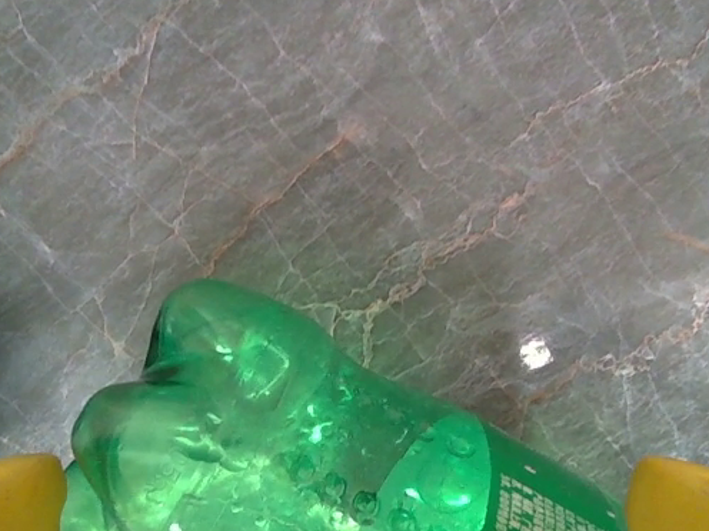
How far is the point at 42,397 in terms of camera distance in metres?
0.143

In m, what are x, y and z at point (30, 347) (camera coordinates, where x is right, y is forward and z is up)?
(-0.083, 0.141, -0.021)

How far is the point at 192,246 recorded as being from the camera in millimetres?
138

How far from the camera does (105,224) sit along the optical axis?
0.137 meters

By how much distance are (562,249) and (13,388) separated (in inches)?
5.71

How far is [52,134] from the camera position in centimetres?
13.3

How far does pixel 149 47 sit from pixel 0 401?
0.098 metres

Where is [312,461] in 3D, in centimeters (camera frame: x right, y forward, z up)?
(-0.7, 8.9, -3.2)

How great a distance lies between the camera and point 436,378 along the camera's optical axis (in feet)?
0.474

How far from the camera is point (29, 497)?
81 millimetres

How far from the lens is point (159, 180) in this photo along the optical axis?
135 millimetres

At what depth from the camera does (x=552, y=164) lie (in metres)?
0.137

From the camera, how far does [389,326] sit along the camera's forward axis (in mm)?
142

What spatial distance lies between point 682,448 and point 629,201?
0.069 m

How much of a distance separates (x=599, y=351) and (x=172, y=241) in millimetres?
112

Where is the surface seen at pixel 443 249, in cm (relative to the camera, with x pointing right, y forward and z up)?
(2.2, 13.9, 0.4)

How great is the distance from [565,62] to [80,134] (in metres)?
0.117

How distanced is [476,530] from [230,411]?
4.4 centimetres
